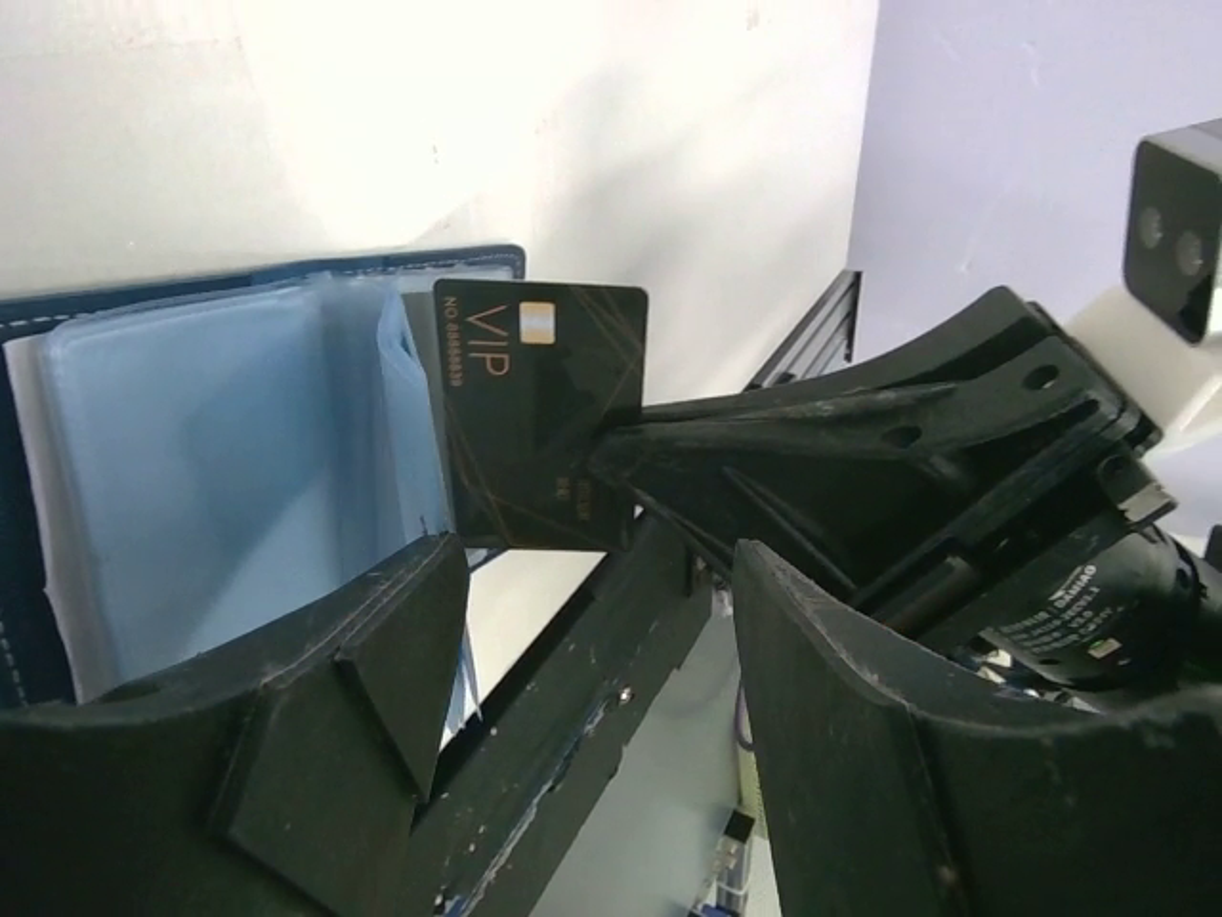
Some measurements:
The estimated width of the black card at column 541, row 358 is 5.1 centimeters.
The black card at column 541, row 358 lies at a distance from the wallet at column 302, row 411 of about 6.0 centimeters.
